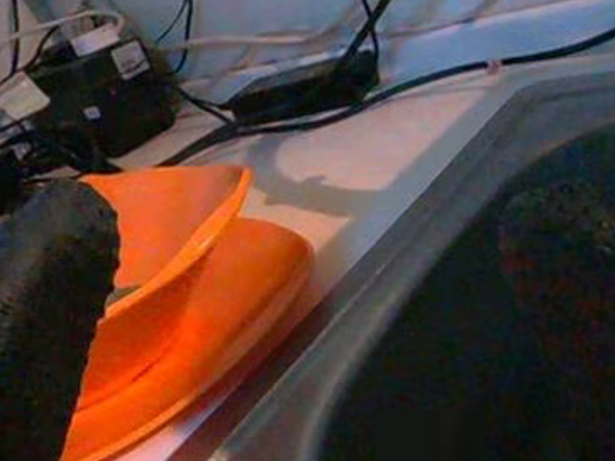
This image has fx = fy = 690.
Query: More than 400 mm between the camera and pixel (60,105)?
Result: Yes.
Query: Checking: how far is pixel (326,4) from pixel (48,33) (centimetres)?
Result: 36.9 cm.
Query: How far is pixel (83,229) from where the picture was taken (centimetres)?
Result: 8.7 cm.
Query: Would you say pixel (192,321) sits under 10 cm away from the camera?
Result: No.
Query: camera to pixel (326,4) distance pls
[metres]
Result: 0.564 m.
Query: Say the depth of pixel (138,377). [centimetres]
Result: 29.3 cm.
